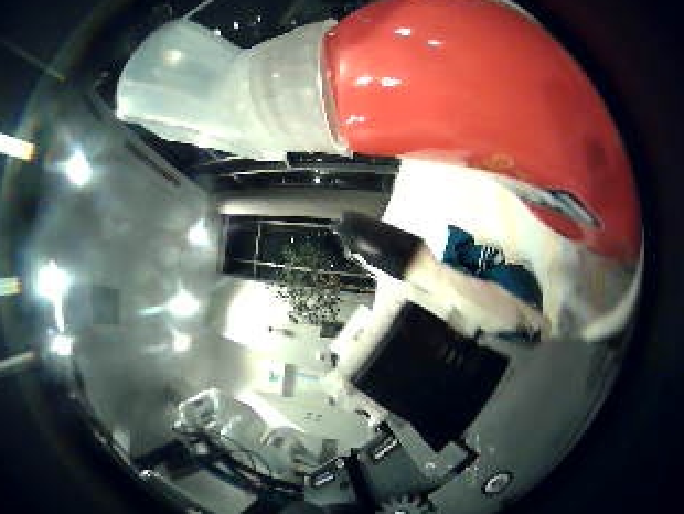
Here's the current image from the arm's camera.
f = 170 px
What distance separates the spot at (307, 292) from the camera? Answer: It's roughly 255.1cm from the lens.
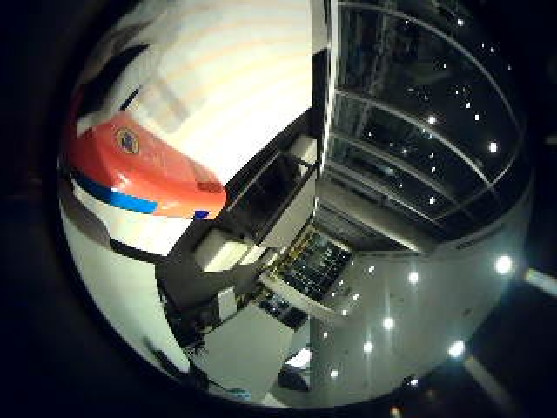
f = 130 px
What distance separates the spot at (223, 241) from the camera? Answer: It's roughly 118.5cm from the lens.
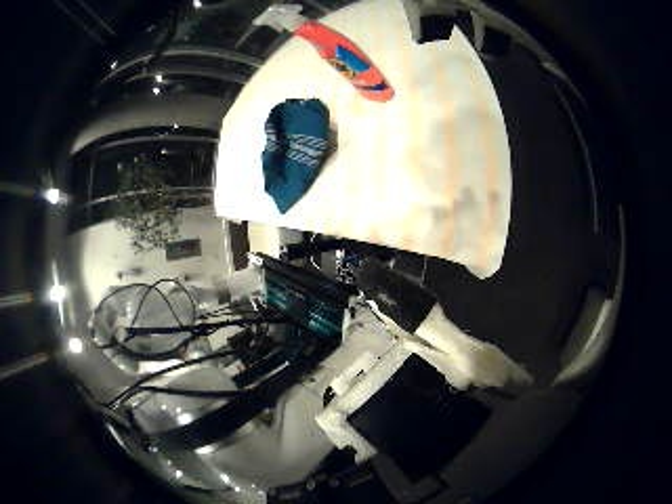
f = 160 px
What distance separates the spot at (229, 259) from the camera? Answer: It's roughly 313.5cm from the lens.
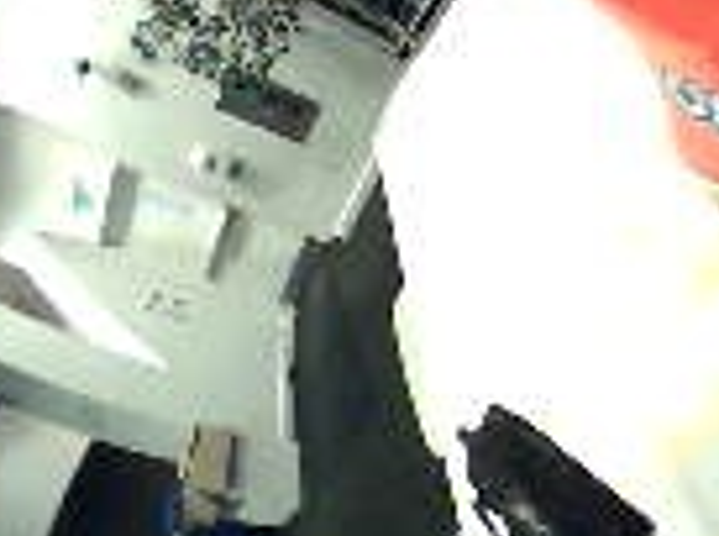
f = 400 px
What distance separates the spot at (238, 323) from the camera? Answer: It's roughly 401.4cm from the lens.
